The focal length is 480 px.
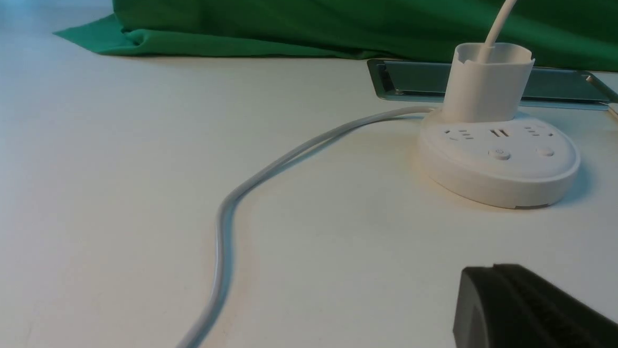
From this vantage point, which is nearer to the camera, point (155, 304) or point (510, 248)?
point (155, 304)

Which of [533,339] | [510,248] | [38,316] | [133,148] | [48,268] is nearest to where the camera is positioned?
[533,339]

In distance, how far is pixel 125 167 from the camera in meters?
0.399

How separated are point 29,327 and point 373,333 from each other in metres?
0.193

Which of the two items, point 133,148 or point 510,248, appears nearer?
point 510,248

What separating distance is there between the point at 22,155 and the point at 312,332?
11.63 inches

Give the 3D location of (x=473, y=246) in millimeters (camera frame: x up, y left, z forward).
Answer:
(-51, -117, 339)

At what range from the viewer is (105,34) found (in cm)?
63.7

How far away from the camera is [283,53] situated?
613mm

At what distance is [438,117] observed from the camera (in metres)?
0.435

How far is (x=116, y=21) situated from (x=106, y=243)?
0.448 metres

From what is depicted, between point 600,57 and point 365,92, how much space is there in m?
0.317

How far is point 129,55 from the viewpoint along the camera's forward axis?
590mm

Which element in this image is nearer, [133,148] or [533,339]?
[533,339]

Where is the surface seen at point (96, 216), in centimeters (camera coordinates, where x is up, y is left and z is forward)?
(-3.1, 15.3, 34.6)

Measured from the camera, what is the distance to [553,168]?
1.217 feet

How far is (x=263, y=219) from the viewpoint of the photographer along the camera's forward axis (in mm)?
351

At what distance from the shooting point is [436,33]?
0.603m

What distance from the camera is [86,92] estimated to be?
0.505 metres

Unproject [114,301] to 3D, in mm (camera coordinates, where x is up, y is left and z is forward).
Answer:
(-76, 115, 284)

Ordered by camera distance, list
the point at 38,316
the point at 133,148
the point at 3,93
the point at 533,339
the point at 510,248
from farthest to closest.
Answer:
the point at 3,93
the point at 133,148
the point at 510,248
the point at 38,316
the point at 533,339

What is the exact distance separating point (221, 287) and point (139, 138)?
0.199 meters
